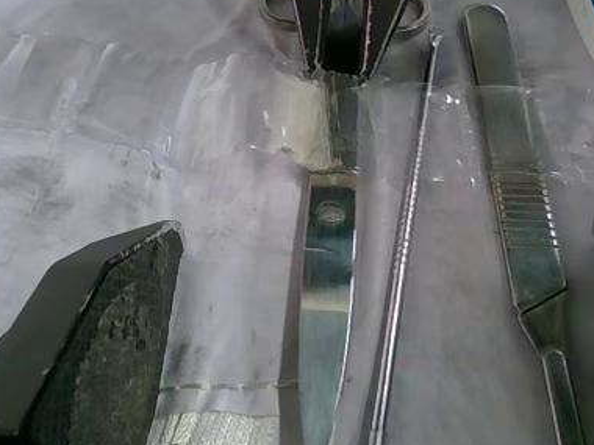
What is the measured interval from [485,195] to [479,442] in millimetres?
45

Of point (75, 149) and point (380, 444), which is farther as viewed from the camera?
point (75, 149)

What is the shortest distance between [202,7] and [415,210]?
8.3cm

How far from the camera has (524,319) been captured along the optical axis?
94mm

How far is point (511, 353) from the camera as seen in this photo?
0.091 metres

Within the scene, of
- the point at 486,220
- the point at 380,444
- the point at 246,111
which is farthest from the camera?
the point at 246,111

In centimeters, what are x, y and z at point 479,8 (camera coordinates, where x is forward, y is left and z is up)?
(15.0, -4.6, 5.4)

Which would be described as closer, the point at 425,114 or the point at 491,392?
the point at 491,392

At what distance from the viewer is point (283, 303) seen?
9.8 centimetres

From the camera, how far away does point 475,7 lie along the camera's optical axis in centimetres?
15.1

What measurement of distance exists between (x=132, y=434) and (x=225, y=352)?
19 mm

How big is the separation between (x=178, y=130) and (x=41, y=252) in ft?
0.117

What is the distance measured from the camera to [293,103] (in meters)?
0.128

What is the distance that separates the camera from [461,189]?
112mm

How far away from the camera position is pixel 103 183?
4.47 inches

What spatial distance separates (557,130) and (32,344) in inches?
3.97

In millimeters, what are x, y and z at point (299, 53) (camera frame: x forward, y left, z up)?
(139, -1, 38)

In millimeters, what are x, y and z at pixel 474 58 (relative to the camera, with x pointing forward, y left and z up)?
(136, -40, 37)

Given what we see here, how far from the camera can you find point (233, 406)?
88 millimetres

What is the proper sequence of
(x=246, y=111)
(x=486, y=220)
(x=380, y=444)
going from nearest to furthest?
(x=380, y=444) < (x=486, y=220) < (x=246, y=111)

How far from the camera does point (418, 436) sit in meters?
0.084

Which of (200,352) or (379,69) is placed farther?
(379,69)
